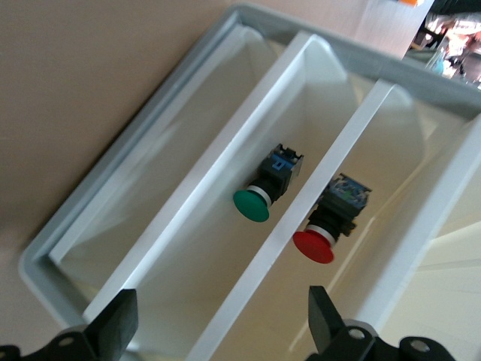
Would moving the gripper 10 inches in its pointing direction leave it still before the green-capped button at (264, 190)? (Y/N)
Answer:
N
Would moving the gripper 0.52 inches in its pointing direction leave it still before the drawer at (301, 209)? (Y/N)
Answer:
Y
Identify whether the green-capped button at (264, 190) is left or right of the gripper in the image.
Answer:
Hmm, right.
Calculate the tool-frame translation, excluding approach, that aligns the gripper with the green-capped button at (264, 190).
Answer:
You'd move 2.9 centimeters to the right and 4.7 centimeters up.
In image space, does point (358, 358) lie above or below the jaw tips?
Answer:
Point (358, 358) appears below the jaw tips in the picture.
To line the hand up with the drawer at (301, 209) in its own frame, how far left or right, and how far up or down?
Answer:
In the gripper's own frame, pointing the fingers straight at the drawer at (301, 209) calls for a shift of 4.7 centimeters to the right and 4.4 centimeters up.
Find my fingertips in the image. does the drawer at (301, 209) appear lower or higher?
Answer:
The drawer at (301, 209) is higher in the image.
